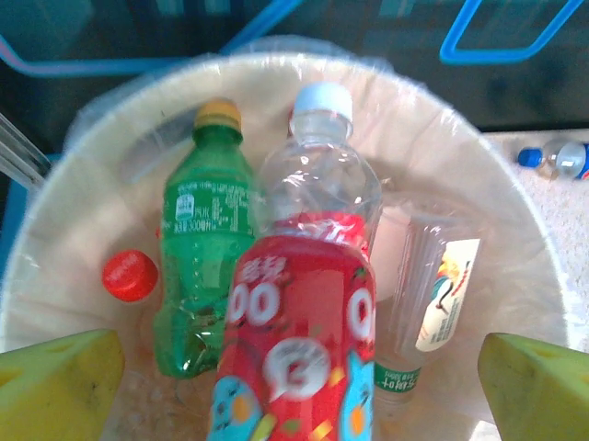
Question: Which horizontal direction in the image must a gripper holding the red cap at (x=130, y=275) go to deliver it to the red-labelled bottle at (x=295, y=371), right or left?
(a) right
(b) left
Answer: a

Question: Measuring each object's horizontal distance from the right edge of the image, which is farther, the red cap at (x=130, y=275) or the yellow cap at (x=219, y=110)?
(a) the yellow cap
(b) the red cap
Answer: b

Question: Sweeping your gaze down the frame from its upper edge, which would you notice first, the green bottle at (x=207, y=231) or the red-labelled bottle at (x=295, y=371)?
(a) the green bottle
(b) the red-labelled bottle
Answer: a

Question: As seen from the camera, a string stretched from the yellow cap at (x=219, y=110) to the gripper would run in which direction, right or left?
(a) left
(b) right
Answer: b

